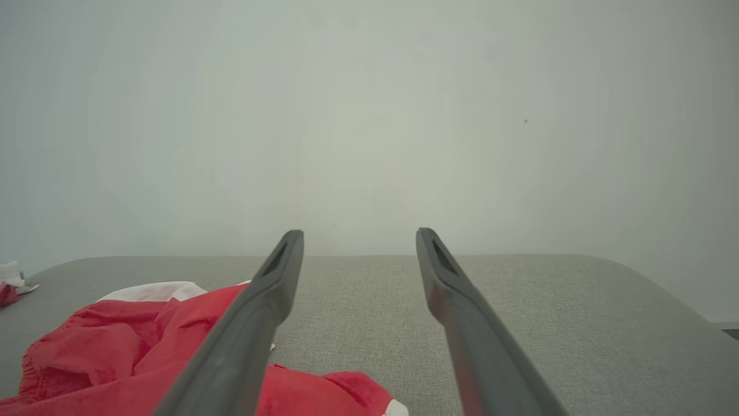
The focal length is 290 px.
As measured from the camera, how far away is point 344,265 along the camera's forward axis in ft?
1.49

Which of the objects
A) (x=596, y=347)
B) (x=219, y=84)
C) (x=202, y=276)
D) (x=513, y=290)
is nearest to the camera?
(x=596, y=347)

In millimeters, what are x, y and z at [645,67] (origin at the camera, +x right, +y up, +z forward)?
(498, 295, 487)

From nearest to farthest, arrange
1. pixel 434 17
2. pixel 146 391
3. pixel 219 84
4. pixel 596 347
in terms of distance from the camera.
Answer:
pixel 146 391, pixel 596 347, pixel 434 17, pixel 219 84

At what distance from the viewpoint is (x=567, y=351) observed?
0.27 meters

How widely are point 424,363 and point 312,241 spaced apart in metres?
0.46

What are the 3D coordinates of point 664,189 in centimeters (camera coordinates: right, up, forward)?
(59.1, 8.3, 54.7)

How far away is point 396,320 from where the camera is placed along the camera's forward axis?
0.32m

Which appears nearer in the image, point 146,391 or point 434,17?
point 146,391

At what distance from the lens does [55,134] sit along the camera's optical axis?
2.131 ft

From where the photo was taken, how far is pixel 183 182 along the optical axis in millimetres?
656

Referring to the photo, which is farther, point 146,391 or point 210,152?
point 210,152

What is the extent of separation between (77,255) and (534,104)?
3.939ft

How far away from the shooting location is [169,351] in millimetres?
216

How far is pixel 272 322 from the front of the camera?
83 mm

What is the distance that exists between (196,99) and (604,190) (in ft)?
2.85

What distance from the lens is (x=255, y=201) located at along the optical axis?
2.144ft

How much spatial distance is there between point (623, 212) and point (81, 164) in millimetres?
1247

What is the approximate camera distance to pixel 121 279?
1.441ft

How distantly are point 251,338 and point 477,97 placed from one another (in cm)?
59.4

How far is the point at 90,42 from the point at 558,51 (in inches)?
37.16

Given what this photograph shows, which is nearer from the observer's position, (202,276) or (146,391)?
(146,391)

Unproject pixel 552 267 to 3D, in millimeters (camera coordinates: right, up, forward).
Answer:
(273, -56, 422)
